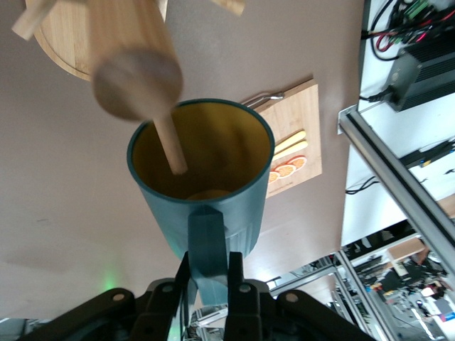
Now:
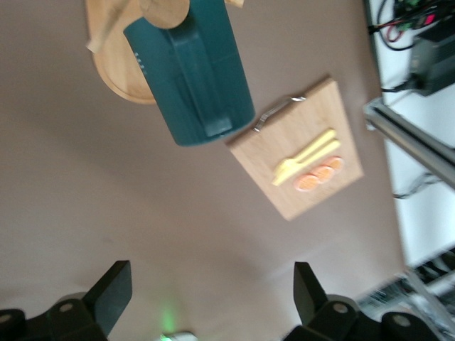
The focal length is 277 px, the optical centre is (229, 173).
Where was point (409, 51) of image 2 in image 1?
[393, 63]
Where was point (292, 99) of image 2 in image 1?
[269, 97]
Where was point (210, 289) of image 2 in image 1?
[156, 264]
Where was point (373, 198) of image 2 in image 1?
[326, 192]
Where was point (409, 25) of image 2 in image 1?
[401, 39]
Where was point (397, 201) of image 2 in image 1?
[346, 196]
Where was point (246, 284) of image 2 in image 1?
hidden
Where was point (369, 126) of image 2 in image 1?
[338, 130]
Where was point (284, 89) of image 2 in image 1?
[263, 85]
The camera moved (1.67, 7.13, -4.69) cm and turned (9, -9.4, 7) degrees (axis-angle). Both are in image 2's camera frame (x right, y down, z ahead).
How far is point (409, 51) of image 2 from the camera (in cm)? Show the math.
In image 1: (393, 63)
Lens distortion: small
Without the rotation = (393, 63) rotated by (-9, 9.4, -7) degrees = (436, 79)
Parallax in y = 79 - 51 = 28 px
Pixels from centre = 79 - 173 = -94 px
Depth = (focal length * move down - pixels from centre * move ahead) / parallax = (277 * 7.13 - (-94) * (-4.69)) / 28 = (1975.01 - 440.86) / 28 = 1534.15 / 28 = 54.8 cm
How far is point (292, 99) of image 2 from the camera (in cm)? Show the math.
In image 1: (269, 97)
Lens distortion: small
Without the rotation = (269, 97) rotated by (-9, 9.4, -7) degrees = (308, 133)
Parallax in y = 133 - 99 = 34 px
Pixels from centre = 133 - 173 = -40 px
Depth = (focal length * move down - pixels from centre * move ahead) / parallax = (277 * 7.13 - (-40) * (-4.69)) / 34 = (1975.01 - 187.6) / 34 = 1787.41 / 34 = 52.6 cm
